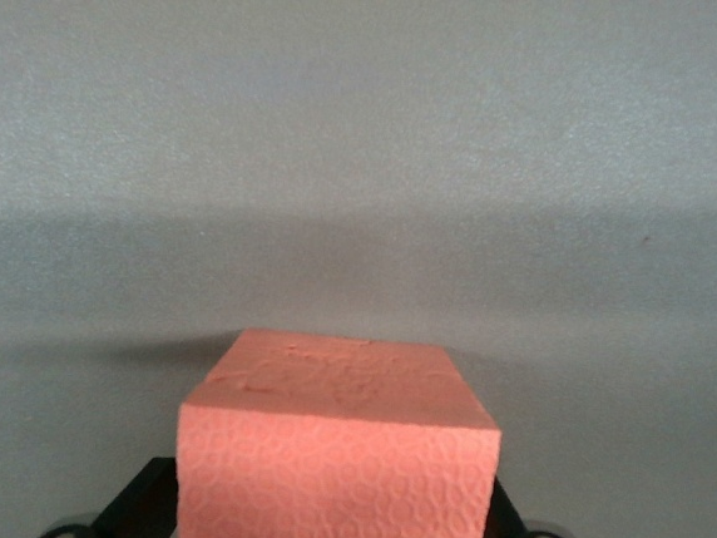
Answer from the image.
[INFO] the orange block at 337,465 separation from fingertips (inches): 3.2
